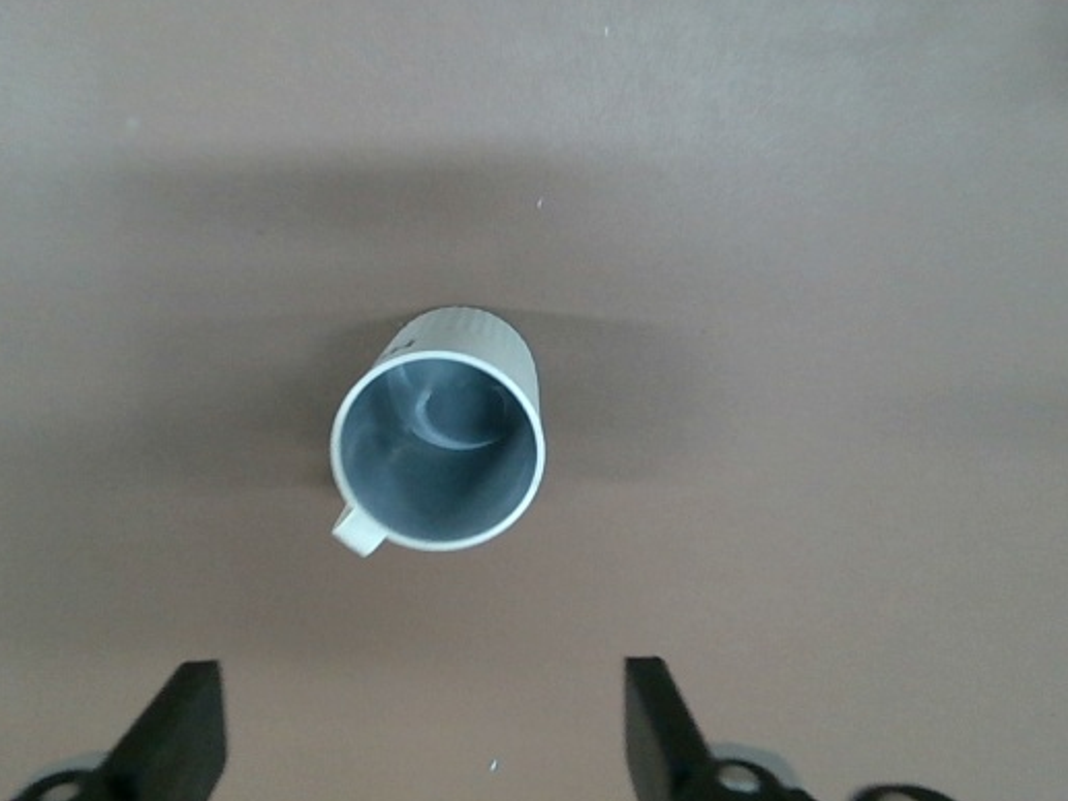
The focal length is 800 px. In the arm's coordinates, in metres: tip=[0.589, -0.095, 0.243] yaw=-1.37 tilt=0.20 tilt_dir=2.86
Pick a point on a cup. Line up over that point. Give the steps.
Cup: pixel (438, 442)
Where the gripper would land: (498, 364)
Offset right in the picture ~ -0.031 m
Offset up in the picture ~ -0.042 m
Picture right, in the arm's axes = (cos(yaw), sin(yaw)) = (cos(-1.37), sin(-1.37)) = (0.199, -0.980)
Picture up, in the arm's axes = (-sin(yaw), cos(yaw)) = (0.980, 0.199)
Move = offset right * picture right + offset up * picture up = -0.031 * (0.199, -0.980) + (-0.042) * (0.980, 0.199) = (-0.047, 0.022) m
Target = tip + move = (0.589, -0.095) + (-0.047, 0.022) = (0.542, -0.073) m
Length of the move = sqrt((-0.047)**2 + 0.022**2) = 0.052 m
Lined up before moving (within 0.02 m)? 0.052 >= 0.02, so no
